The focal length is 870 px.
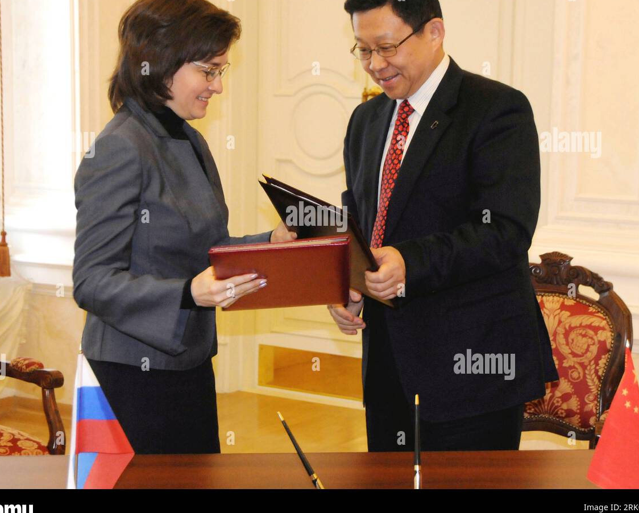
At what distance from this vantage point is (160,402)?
6.93 feet

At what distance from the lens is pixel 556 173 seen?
3.76 meters

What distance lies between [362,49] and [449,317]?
0.73m

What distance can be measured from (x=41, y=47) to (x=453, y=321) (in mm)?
3630

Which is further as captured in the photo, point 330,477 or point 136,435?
point 136,435

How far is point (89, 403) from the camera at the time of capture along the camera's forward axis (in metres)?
1.47

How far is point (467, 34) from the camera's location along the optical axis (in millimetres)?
4657

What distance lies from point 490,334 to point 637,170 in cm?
183

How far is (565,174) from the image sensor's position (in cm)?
374

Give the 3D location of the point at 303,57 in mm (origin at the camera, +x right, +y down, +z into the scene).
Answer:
(-98, -1202, 5205)

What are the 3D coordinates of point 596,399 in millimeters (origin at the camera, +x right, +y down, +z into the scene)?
(826, 427, 2593)

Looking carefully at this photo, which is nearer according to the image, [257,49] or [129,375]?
[129,375]

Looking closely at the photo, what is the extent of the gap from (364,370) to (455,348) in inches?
11.8

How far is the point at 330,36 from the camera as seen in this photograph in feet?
16.7

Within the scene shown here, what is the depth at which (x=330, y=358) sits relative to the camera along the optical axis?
549 centimetres

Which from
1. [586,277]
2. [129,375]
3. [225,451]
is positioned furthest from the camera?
[225,451]

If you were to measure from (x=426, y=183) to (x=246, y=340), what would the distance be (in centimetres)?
349

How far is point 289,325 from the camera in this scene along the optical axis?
5.43m

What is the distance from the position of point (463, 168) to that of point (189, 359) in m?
0.82

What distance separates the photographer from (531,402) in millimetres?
2708

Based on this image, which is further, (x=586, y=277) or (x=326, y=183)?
(x=326, y=183)

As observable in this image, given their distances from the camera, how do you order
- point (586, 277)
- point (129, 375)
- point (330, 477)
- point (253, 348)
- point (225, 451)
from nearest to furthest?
1. point (330, 477)
2. point (129, 375)
3. point (586, 277)
4. point (225, 451)
5. point (253, 348)

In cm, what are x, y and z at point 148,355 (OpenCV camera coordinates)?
(-41, 24, 208)
